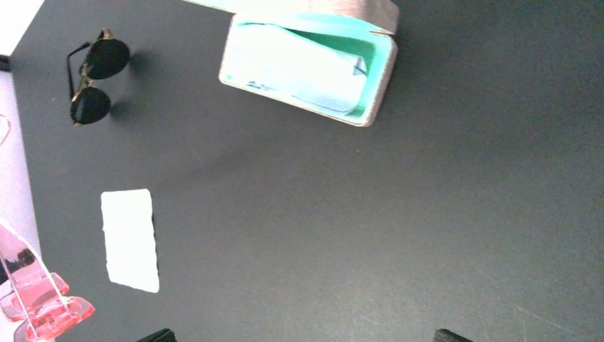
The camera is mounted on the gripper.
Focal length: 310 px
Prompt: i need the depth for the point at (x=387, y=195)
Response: Looks like 23.4 cm.

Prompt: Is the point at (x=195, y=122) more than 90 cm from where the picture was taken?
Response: no

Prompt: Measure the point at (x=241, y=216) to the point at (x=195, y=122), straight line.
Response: About 12.1 cm apart.

